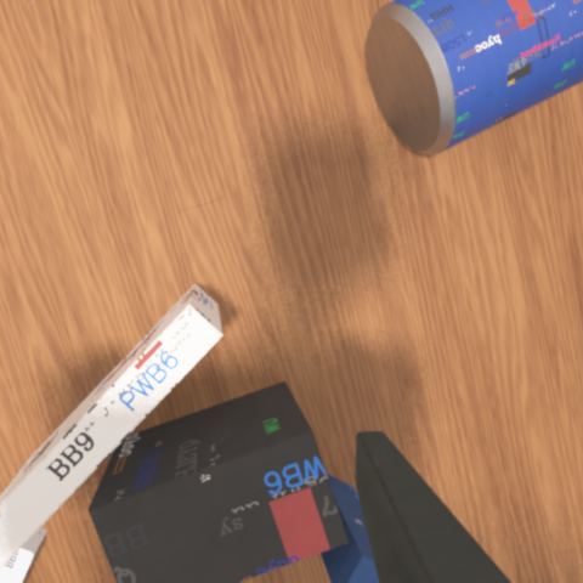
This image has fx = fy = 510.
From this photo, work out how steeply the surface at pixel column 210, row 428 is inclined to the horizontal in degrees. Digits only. 90
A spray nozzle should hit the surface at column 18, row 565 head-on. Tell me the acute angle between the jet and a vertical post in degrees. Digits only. 0
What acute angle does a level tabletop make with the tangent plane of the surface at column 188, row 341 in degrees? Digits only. 0
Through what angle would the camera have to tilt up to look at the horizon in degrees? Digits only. 79
